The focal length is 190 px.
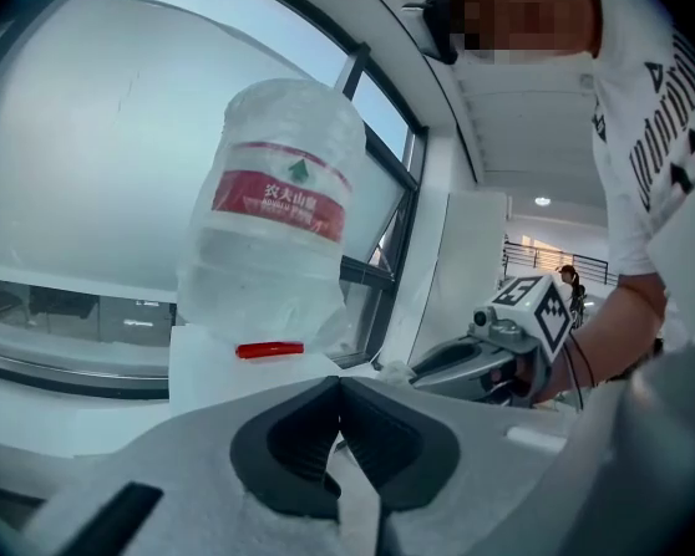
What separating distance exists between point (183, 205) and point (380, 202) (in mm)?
1240

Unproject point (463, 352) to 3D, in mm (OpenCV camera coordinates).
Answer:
(135, 85, 190)

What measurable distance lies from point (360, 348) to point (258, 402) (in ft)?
5.353

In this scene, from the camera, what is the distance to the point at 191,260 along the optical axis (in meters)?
0.215

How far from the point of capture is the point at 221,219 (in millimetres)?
206

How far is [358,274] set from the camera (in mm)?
1156

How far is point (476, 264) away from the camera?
112.8 centimetres

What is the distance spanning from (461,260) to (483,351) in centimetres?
123.8

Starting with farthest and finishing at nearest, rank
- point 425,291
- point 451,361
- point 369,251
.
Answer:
point 369,251, point 425,291, point 451,361

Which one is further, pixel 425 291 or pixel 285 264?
pixel 425 291

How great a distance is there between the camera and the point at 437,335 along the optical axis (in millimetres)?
1217

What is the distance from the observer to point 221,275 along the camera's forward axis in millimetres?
213

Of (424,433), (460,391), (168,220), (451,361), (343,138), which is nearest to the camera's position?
(424,433)

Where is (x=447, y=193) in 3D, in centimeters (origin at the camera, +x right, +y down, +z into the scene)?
(78.1, -66.2, 131.8)

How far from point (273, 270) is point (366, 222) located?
1240mm

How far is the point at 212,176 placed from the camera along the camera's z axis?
0.214 meters

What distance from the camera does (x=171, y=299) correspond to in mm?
541

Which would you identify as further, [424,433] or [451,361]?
[451,361]

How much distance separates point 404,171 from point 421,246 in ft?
1.962

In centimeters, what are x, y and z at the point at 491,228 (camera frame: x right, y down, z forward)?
(96.4, -34.0, 108.5)

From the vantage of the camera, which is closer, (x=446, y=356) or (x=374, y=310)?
(x=446, y=356)

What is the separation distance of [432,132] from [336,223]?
1.966 metres

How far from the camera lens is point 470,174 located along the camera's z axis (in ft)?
6.120
